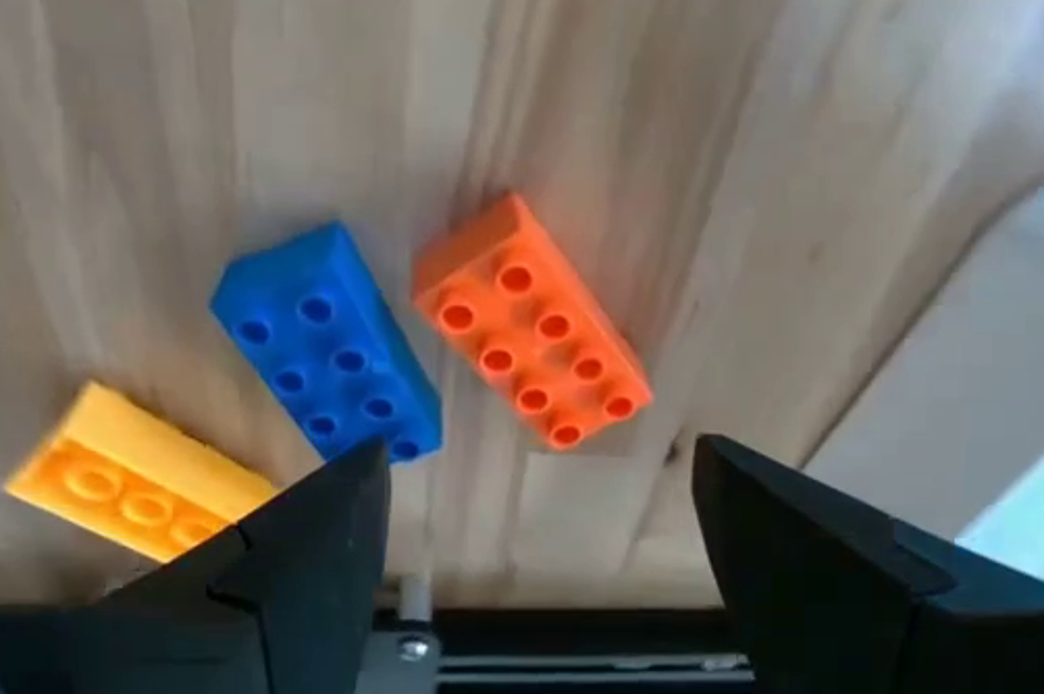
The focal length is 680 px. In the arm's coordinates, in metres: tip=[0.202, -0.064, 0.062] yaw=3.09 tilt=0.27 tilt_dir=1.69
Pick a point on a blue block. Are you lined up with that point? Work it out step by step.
Blue block: at (327, 345)
Spot straight below the gripper: (519, 288)
Offset right in the image ≈ -0.045 m
Offset up in the image ≈ -0.017 m
Image right, in the arm's axes = (cos(yaw), sin(yaw)) = (cos(3.09), sin(3.09)) = (-0.999, 0.052)
Image up, in the arm's axes = (-sin(yaw), cos(yaw)) = (-0.052, -0.999)
Move = offset right * image right + offset up * image up = -0.045 * (-0.999, 0.052) + (-0.017) * (-0.052, -0.999) = (0.046, 0.015) m
Goal = tip + move = (0.202, -0.064) + (0.046, 0.015) = (0.248, -0.049) m
Distance to move = sqrt(0.046^2 + 0.015^2) = 0.048 m
Lined up (within 0.02 m)? 0.048 >= 0.02, so no
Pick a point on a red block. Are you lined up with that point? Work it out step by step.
Red block: at (531, 321)
Spot straight below the gripper: (519, 288)
Offset right in the image ≈ 0.004 m
Offset up in the image ≈ -0.011 m
Image right, in the arm's axes = (cos(yaw), sin(yaw)) = (cos(3.09), sin(3.09)) = (-0.999, 0.052)
Image up, in the arm's axes = (-sin(yaw), cos(yaw)) = (-0.052, -0.999)
Move = offset right * image right + offset up * image up = 0.004 * (-0.999, 0.052) + (-0.011) * (-0.052, -0.999) = (-0.003, 0.011) m
Goal = tip + move = (0.202, -0.064) + (-0.003, 0.011) = (0.199, -0.053) m
Distance to move = sqrt((-0.003)^2 + 0.011^2) = 0.011 m
Lined up (within 0.02 m)? 0.011 < 0.02, so yes
